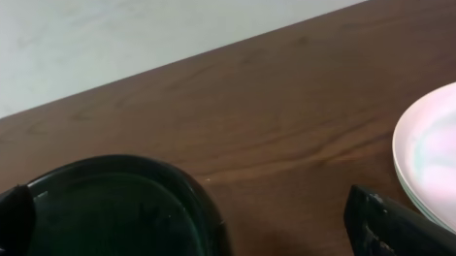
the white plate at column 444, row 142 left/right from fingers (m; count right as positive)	+0.215
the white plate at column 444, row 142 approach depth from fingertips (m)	0.149
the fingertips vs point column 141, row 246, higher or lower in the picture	higher
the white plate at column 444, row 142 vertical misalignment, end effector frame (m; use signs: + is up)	-0.070
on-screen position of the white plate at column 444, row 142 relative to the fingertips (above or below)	above
